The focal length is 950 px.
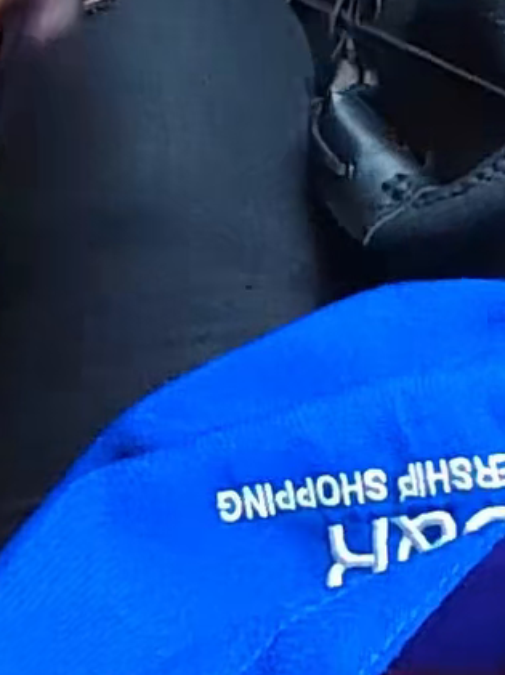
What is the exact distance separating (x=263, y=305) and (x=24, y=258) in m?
0.092

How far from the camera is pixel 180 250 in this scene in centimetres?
34.2

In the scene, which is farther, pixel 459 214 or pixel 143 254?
pixel 143 254

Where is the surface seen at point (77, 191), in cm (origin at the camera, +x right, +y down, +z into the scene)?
(-6.4, -5.5, 35.4)

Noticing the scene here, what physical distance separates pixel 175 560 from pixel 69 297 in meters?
0.177

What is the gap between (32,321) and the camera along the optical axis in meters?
0.364

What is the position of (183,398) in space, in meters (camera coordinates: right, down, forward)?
(-0.021, 0.018, 0.307)

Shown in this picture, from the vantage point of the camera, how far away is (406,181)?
1.038ft

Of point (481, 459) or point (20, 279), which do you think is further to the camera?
point (20, 279)

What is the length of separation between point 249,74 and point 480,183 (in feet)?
0.381

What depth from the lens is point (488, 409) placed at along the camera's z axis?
19.0 centimetres

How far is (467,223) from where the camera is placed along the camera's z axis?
0.298 metres

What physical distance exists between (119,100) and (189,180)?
40 mm

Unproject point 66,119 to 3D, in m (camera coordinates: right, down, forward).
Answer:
(-0.069, -0.081, 0.352)

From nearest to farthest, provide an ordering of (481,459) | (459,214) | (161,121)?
1. (481,459)
2. (459,214)
3. (161,121)

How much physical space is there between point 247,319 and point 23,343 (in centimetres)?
8.4

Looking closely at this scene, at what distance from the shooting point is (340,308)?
31.7cm

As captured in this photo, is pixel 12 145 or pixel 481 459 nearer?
pixel 481 459

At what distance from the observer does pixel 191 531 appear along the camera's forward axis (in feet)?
0.669

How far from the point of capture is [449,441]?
192 mm

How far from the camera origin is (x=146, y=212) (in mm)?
345

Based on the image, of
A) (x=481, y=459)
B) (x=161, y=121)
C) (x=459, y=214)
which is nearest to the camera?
(x=481, y=459)

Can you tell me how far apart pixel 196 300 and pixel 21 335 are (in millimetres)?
71
